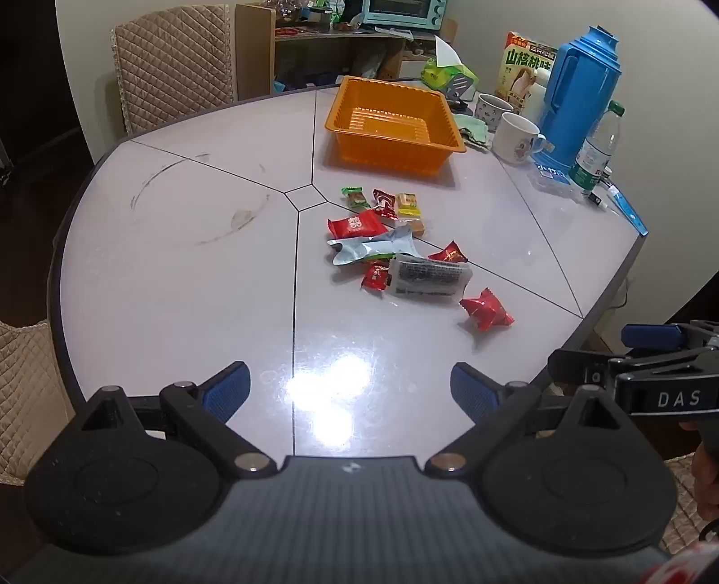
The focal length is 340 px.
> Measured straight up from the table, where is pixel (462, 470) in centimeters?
23.3 cm
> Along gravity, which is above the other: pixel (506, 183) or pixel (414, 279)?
pixel (414, 279)
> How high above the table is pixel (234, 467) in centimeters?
22.7 cm
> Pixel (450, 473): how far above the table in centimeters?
23.3 cm
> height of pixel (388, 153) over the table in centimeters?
3.1 cm
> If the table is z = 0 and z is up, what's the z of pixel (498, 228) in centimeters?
0.0 cm
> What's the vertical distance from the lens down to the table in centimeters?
29.8 cm
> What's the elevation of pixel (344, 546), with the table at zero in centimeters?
24.3 cm
